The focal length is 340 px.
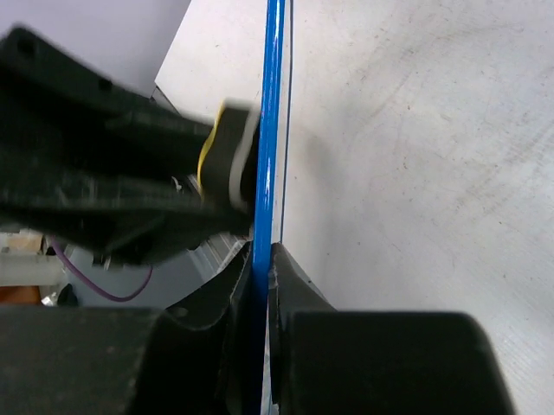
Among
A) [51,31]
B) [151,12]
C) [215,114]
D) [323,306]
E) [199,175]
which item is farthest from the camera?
[151,12]

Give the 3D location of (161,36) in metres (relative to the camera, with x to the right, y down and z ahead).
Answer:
(-0.239, -0.364, 0.695)

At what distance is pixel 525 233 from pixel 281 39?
0.24 m

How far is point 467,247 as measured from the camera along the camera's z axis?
27.5 centimetres

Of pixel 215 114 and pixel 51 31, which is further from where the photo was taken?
pixel 51 31

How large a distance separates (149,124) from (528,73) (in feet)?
0.93

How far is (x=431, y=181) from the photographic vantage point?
301mm

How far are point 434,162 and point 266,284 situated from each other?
257mm

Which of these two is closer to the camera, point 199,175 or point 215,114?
point 199,175

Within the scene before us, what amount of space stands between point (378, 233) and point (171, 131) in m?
0.23

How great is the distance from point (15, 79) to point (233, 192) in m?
0.11

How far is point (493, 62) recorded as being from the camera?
279 millimetres

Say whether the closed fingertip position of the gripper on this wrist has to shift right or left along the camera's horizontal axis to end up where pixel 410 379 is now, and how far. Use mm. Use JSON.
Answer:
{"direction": "right", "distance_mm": 18}

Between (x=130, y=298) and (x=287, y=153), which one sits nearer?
(x=287, y=153)

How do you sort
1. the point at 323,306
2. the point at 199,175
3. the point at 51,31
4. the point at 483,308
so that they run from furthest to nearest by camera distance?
1. the point at 51,31
2. the point at 483,308
3. the point at 199,175
4. the point at 323,306

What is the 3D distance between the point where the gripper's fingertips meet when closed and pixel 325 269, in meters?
0.23

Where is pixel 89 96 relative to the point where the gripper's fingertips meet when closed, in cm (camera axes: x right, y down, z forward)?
(-8.0, -7.0, 0.5)

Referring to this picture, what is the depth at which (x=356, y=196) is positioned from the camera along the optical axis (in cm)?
35.0

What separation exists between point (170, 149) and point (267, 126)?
91mm

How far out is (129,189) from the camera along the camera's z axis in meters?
0.14

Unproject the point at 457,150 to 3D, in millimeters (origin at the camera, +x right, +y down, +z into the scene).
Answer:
(155, -54, 290)

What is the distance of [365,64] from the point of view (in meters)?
0.36

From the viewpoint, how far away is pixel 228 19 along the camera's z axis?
54.5cm

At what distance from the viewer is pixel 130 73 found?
2.320 ft

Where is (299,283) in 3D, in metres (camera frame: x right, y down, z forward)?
(0.006, 0.020, 0.096)

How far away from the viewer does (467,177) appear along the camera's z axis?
0.28 meters

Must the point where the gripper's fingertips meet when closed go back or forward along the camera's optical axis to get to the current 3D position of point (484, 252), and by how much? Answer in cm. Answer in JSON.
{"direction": "forward", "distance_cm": 11.7}
